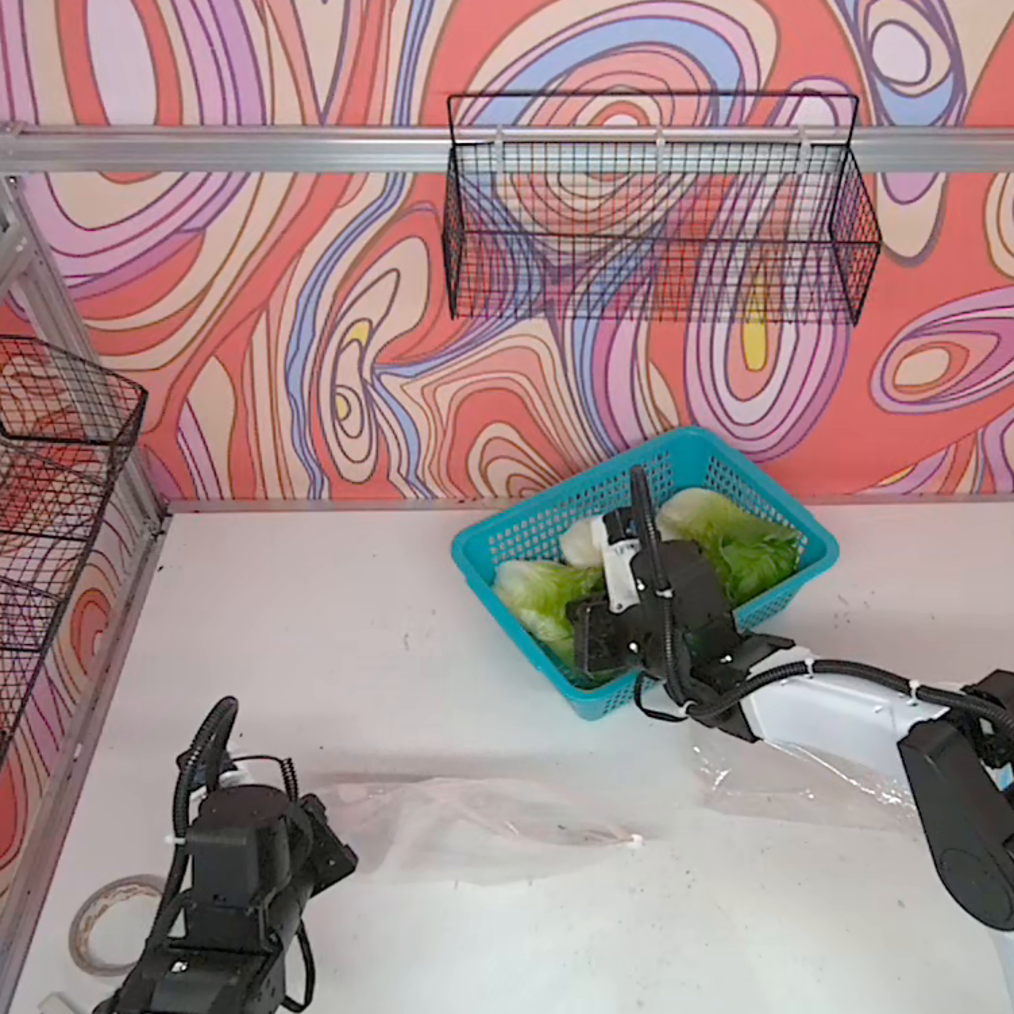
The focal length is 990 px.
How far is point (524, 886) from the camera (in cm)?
91.5
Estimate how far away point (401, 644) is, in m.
1.09
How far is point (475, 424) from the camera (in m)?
1.18
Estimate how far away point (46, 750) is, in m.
1.04
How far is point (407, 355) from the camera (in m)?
1.10
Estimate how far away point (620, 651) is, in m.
0.88
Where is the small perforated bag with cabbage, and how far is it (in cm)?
(471, 828), 75.6 cm
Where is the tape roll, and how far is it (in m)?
(104, 890), 0.887 m
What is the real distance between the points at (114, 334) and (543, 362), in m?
0.46
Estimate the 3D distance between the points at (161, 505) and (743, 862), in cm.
83.4
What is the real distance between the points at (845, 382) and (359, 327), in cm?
55.1
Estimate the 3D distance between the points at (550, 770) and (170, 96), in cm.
71.9
